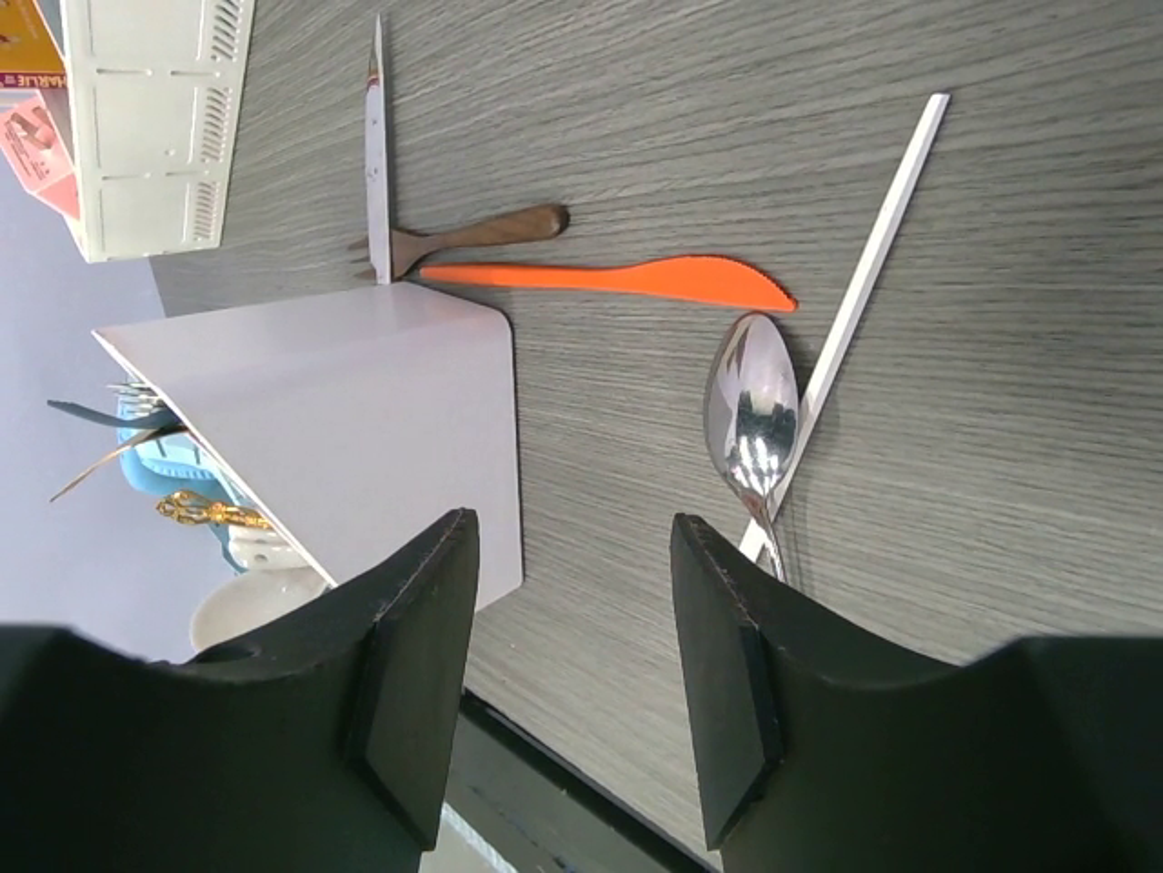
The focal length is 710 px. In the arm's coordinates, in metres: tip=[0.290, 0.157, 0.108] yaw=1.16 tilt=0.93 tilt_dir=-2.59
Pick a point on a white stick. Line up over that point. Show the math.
White stick: at (905, 177)
Where the gripper would land: (794, 423)
Gap right in the image ≈ 0.019 m
Gap up in the image ≈ 0.066 m
Image right, in the arm's axes = (cos(yaw), sin(yaw)) = (cos(1.16), sin(1.16)) = (0.399, 0.917)
Image up, in the arm's axes = (-sin(yaw), cos(yaw)) = (-0.917, 0.399)
Move = gap right × image right + gap up × image up = 0.019 × (0.399, 0.917) + 0.066 × (-0.917, 0.399) = (-0.053, 0.044) m
New position = tip + move = (0.290, 0.157) + (-0.053, 0.044) = (0.237, 0.201) m
Length of the move = √((-0.053)² + 0.044²) = 0.069 m
Lined up already (within 0.02 m)? 0.069 ≥ 0.02, so no
